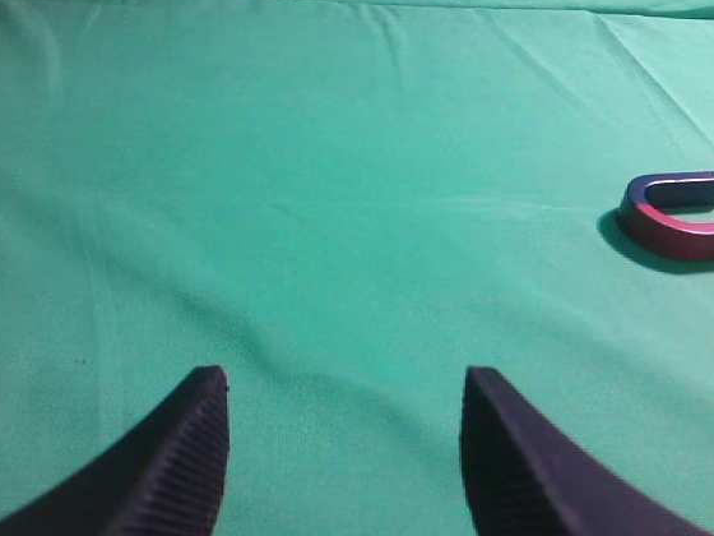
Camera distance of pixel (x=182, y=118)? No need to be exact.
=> 40cm.
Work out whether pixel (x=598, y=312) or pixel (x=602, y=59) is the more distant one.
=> Pixel (x=602, y=59).
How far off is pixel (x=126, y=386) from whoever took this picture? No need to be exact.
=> 24cm.
